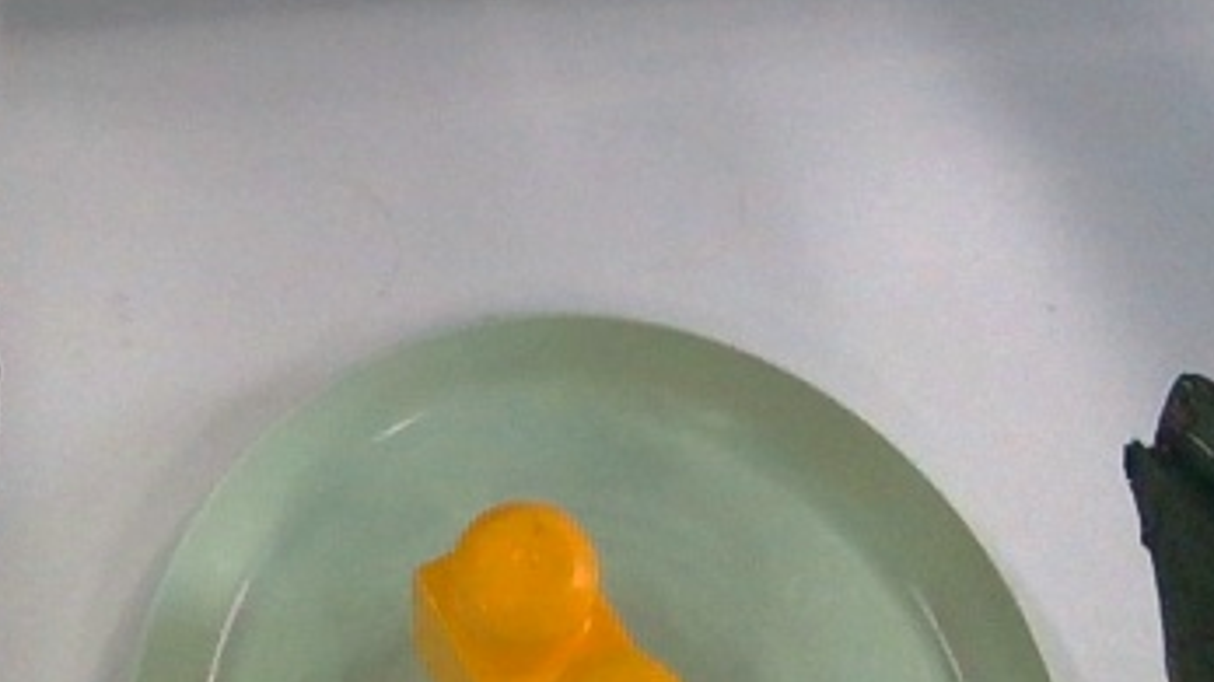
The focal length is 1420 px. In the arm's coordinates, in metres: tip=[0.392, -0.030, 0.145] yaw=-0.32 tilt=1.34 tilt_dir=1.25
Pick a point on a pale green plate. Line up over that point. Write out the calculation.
Pale green plate: pixel (299, 666)
Going straight down, the gripper lands: below the picture
Offset right in the picture ≈ -0.037 m
Offset up in the picture ≈ 0.075 m
Picture right, in the arm's axes = (cos(yaw), sin(yaw)) = (cos(-0.32), sin(-0.32)) = (0.949, -0.315)
Picture up, in the arm's axes = (-sin(yaw), cos(yaw)) = (0.315, 0.949)
Move = offset right × picture right + offset up × picture up = -0.037 × (0.949, -0.315) + 0.075 × (0.315, 0.949) = (-0.011, 0.083) m
Goal = tip + move = (0.392, -0.030) + (-0.011, 0.083) = (0.381, 0.053) m
Length of the move = √((-0.011)² + 0.083²) = 0.084 m
Lined up to begin with (within 0.02 m)? 0.084 ≥ 0.02, so no
